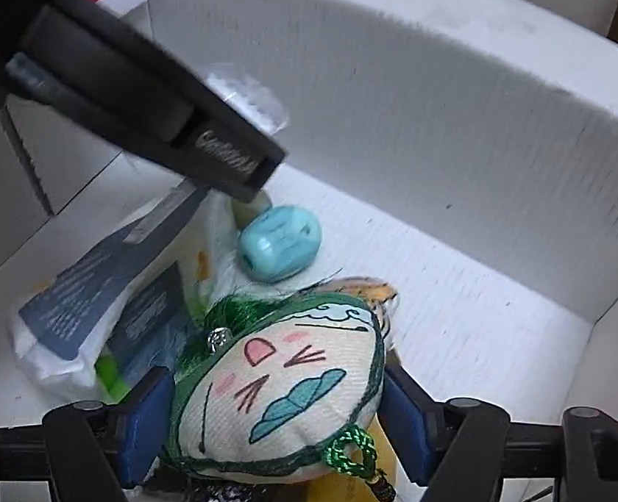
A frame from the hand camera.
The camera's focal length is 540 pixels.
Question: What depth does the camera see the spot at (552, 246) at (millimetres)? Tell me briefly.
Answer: In camera coordinates, the spot at (552, 246) has a depth of 233 mm.

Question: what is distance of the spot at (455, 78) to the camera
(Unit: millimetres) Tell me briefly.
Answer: In this image, the depth of the spot at (455, 78) is roughly 207 mm.

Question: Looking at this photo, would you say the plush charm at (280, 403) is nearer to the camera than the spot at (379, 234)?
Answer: Yes.

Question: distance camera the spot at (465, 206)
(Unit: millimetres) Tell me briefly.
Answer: The estimated depth of the spot at (465, 206) from the camera is 248 mm.

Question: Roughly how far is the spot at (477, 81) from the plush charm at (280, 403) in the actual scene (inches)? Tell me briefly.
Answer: The spot at (477, 81) and the plush charm at (280, 403) are 5.9 in apart.

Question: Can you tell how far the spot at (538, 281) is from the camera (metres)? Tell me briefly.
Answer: In this image, the depth of the spot at (538, 281) is roughly 0.250 m.

